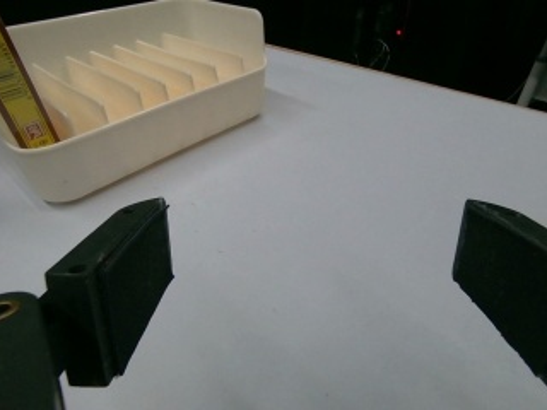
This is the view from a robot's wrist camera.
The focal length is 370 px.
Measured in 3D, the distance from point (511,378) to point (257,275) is 13 cm.
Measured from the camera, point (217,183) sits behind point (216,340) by 10 cm.
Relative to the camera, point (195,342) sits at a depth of 18 cm.
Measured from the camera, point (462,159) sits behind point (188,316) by 11 cm.
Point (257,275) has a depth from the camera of 21 cm.
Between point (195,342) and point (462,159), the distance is 25 cm.
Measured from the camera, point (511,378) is 16 cm away.
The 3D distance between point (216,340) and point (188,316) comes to 2 cm.
